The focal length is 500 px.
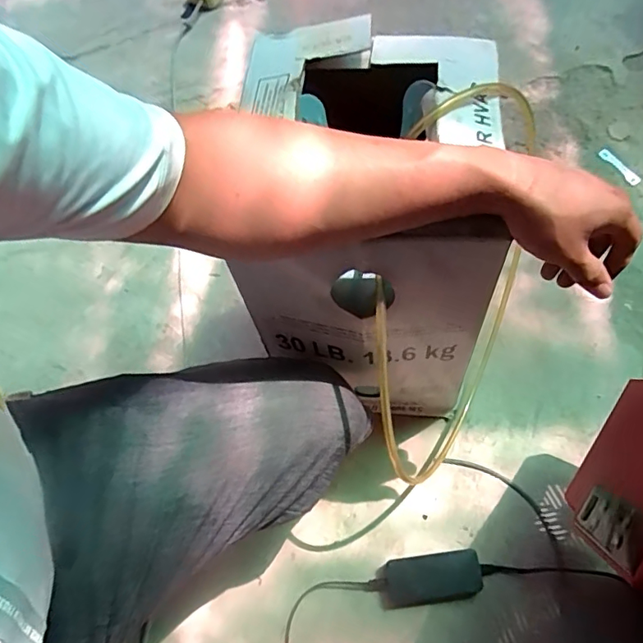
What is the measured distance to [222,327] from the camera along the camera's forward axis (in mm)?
847

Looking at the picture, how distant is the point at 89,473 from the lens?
0.425 m

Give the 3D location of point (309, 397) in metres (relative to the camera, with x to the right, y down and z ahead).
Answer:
(-0.012, 0.077, 0.497)

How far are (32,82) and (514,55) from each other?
3.484 feet

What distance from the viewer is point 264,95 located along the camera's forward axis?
19.20 inches

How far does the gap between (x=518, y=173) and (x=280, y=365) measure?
0.975ft

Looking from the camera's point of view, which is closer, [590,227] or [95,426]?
[590,227]

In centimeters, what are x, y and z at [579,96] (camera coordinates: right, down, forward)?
(51.8, -44.9, 100.9)

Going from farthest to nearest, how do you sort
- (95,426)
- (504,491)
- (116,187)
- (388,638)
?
(504,491) → (388,638) → (95,426) → (116,187)

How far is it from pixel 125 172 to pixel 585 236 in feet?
1.015

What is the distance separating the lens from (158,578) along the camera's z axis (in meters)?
0.424

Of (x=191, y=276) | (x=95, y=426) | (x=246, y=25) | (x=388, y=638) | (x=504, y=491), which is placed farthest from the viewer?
(x=246, y=25)

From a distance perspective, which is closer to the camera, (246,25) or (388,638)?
(388,638)

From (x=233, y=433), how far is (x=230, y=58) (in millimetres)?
930

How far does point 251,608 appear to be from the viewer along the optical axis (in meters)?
0.651

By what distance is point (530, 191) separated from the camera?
34.1 cm

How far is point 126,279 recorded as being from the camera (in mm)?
907

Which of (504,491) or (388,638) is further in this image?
(504,491)

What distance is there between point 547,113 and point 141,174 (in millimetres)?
926

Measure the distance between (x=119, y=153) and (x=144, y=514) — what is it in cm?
29.4

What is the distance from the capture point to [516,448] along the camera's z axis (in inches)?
27.73

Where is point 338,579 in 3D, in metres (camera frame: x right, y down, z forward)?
(0.023, 0.348, 0.655)

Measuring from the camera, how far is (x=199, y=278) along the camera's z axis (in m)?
0.890
